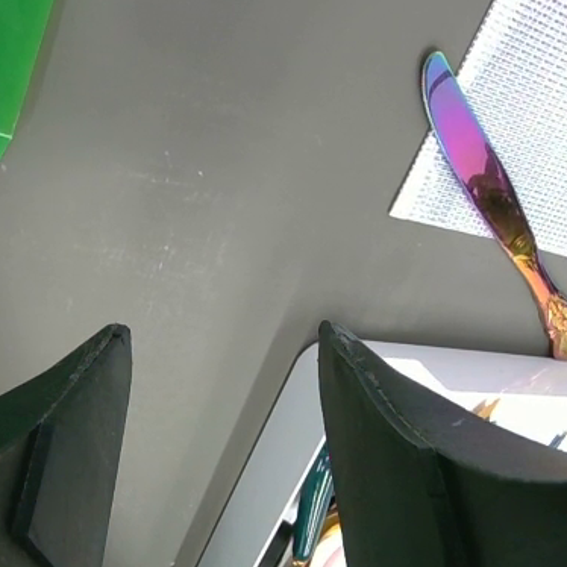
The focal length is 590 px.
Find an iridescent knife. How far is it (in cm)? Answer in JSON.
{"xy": [469, 152], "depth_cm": 24.0}
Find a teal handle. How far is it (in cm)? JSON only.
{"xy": [317, 490], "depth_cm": 28.1}
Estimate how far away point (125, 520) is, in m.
0.287
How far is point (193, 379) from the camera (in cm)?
25.6
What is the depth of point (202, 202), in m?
0.214
